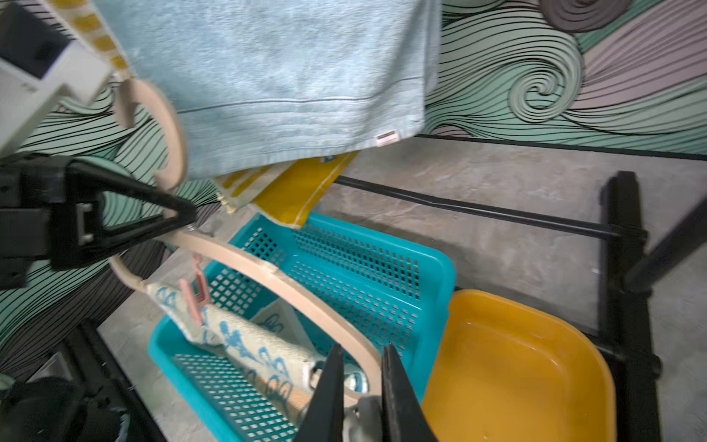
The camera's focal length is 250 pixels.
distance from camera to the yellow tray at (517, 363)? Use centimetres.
Roughly 30.2 cm.
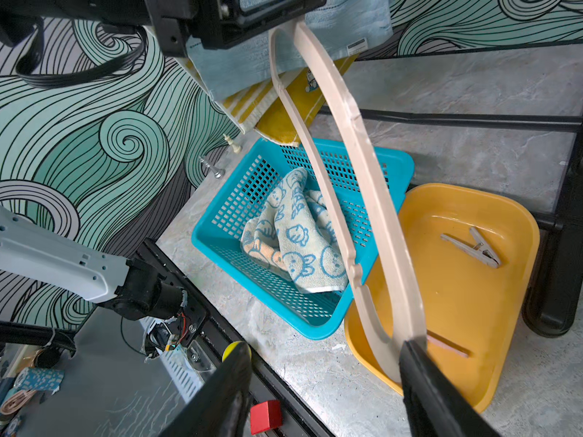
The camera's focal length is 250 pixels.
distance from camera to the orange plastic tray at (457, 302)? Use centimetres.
Roughly 30.3 cm.
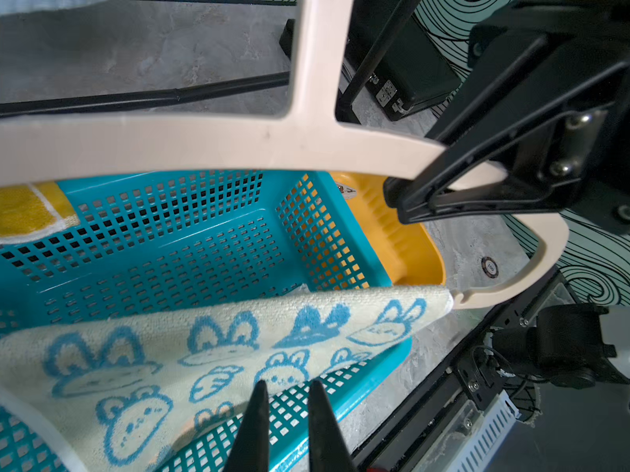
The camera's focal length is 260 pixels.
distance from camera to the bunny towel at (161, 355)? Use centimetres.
Roughly 12.2 cm.
